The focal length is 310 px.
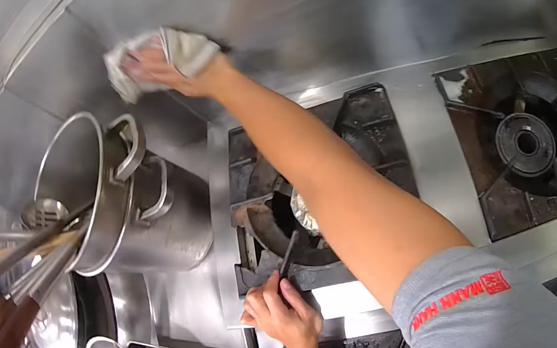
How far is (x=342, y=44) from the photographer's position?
0.528 metres

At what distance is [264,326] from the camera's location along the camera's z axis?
0.414 m

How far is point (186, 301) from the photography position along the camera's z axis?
0.607 m

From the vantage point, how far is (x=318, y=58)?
541 millimetres

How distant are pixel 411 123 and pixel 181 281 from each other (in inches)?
22.30

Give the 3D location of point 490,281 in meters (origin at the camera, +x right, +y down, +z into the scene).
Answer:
(0.123, 0.066, 0.142)

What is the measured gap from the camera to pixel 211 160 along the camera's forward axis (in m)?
0.601

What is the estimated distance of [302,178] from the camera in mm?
296

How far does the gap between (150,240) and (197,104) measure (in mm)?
299

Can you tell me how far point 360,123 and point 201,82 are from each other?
0.861 feet

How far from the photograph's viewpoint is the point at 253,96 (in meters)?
0.366

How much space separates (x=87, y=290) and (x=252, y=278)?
47.2cm

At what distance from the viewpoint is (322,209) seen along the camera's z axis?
0.270 m

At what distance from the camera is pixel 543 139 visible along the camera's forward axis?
1.318 ft

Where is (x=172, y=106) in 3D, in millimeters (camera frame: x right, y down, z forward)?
(-242, -147, 648)

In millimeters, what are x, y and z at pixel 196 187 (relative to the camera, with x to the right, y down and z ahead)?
(-166, 27, 601)
